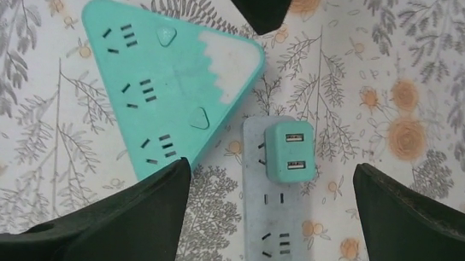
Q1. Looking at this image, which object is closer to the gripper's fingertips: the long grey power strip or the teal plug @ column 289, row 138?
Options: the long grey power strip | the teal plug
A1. the teal plug

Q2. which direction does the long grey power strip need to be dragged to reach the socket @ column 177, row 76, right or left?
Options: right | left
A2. left

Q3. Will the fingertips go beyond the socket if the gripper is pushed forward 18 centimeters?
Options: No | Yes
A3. Yes

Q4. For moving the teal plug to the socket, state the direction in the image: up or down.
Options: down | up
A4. up

